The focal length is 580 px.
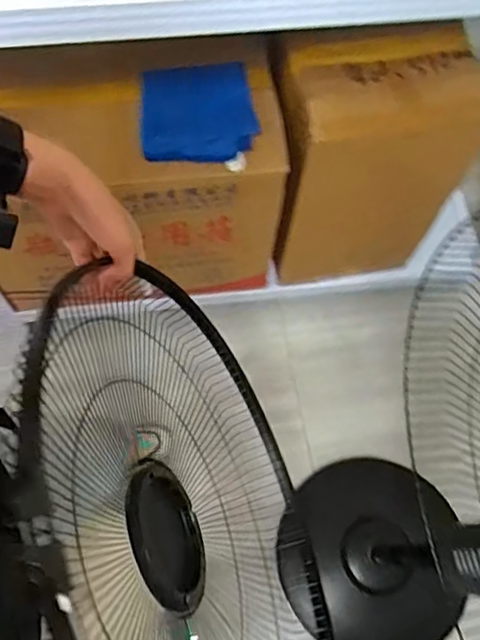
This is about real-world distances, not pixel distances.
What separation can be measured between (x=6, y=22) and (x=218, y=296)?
2.714ft

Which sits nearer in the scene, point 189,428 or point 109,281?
point 109,281

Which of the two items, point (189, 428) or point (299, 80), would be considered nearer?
point (189, 428)

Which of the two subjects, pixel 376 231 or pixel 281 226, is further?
pixel 376 231

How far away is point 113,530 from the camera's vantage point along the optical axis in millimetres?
452

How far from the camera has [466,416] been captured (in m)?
0.565

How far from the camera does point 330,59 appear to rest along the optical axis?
0.951 meters

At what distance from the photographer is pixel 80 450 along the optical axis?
447 mm

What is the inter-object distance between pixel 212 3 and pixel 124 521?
1.820ft

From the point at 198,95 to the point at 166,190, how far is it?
0.171m

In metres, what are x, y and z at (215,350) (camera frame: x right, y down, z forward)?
(-0.031, 0.038, 0.724)

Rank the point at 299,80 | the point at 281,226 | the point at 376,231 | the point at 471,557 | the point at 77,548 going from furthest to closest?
1. the point at 376,231
2. the point at 281,226
3. the point at 299,80
4. the point at 471,557
5. the point at 77,548

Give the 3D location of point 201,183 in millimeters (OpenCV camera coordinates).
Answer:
(-65, -228, 972)

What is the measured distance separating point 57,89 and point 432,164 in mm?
685

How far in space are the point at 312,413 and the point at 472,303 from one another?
0.996 metres

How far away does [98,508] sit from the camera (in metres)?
0.442

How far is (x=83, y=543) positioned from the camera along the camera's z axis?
15.87 inches

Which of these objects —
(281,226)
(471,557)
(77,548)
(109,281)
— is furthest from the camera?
(281,226)

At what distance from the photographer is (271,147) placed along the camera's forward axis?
38.32 inches

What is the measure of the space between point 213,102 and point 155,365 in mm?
537

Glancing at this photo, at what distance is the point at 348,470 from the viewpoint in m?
1.390

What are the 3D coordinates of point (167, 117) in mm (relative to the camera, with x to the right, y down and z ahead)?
(-122, -334, 960)

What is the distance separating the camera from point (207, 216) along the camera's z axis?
42.33 inches
